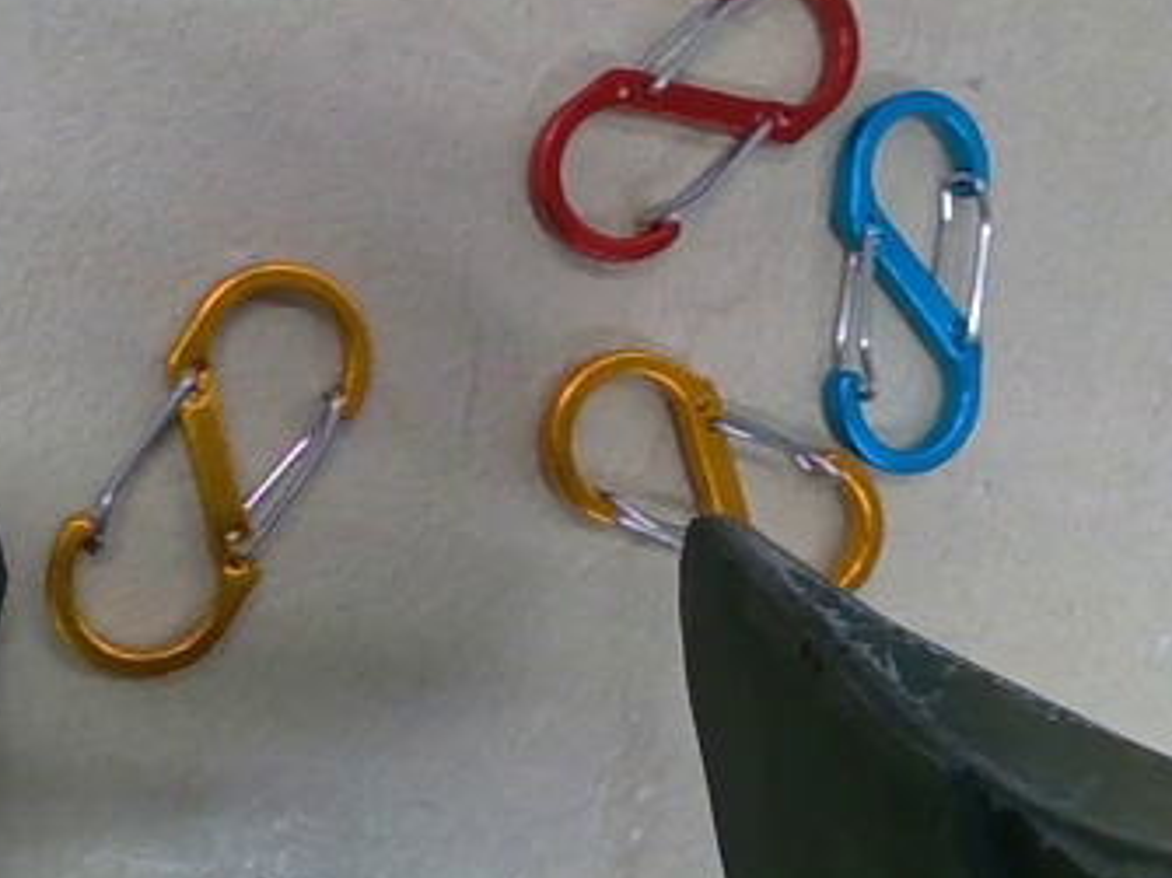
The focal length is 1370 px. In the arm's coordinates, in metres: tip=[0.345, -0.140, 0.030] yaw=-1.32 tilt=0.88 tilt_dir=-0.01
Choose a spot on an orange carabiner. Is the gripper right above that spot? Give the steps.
Orange carabiner: at (239, 519)
Going straight down, the gripper lands at: (300, 528)
Offset right in the image ~ -0.008 m
Offset up in the image ~ 0.001 m
Image right, in the arm's axes = (cos(yaw), sin(yaw)) = (cos(-1.32), sin(-1.32)) = (0.248, -0.969)
Image up, in the arm's axes = (-sin(yaw), cos(yaw)) = (0.969, 0.248)
Move = offset right * image right + offset up * image up = -0.008 * (0.248, -0.969) + 0.001 * (0.969, 0.248) = (-0.001, 0.008) m
New position = tip + move = (0.345, -0.140) + (-0.001, 0.008) = (0.344, -0.132) m
Distance to move = sqrt((-0.001)**2 + 0.008**2) = 0.008 m
Lined up (within 0.02 m)? 0.008 < 0.02, so yes
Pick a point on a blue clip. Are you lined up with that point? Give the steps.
Blue clip: at (876, 253)
Going straight down, the gripper lands at: (300, 528)
Offset right in the image ~ 0.076 m
Offset up in the image ~ 0.033 m
Image right, in the arm's axes = (cos(yaw), sin(yaw)) = (cos(-1.32), sin(-1.32)) = (0.248, -0.969)
Image up, in the arm's axes = (-sin(yaw), cos(yaw)) = (0.969, 0.248)
Move = offset right * image right + offset up * image up = 0.076 * (0.248, -0.969) + 0.033 * (0.969, 0.248) = (0.051, -0.065) m
New position = tip + move = (0.345, -0.140) + (0.051, -0.065) = (0.396, -0.205) m
Distance to move = sqrt(0.051**2 + (-0.065)**2) = 0.083 m
Lined up (within 0.02 m)? 0.083 >= 0.02, so no
